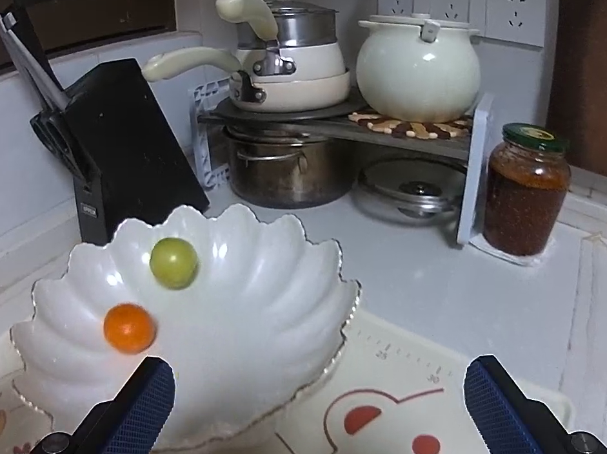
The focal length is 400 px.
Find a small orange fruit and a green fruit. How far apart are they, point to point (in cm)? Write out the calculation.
Small orange fruit: at (129, 328), depth ≈ 30.3 cm
Green fruit: at (173, 261), depth ≈ 36.9 cm
Offset across the image ≈ 5.6 cm
Depth offset = 36.9 − 30.3 = 6.6 cm
Straight-line distance = √(offset across the image² + depth offset²) = √(5.6² + 6.6²) = 8.7 cm
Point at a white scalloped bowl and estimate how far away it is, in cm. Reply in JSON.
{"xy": [268, 295], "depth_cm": 37.7}
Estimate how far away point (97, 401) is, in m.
0.265
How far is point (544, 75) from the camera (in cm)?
44.9
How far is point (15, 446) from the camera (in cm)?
22.7
